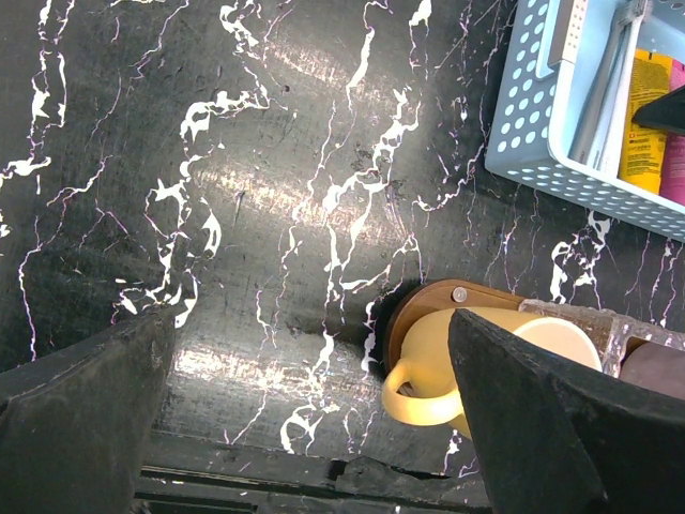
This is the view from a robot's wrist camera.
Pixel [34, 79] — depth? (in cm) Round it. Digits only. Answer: 26
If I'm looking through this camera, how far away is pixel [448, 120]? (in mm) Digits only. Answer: 369
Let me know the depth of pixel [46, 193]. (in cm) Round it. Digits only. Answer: 27
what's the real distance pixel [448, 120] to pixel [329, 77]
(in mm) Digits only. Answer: 103
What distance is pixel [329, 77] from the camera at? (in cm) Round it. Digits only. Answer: 33
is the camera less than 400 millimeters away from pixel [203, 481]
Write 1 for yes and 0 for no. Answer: 1
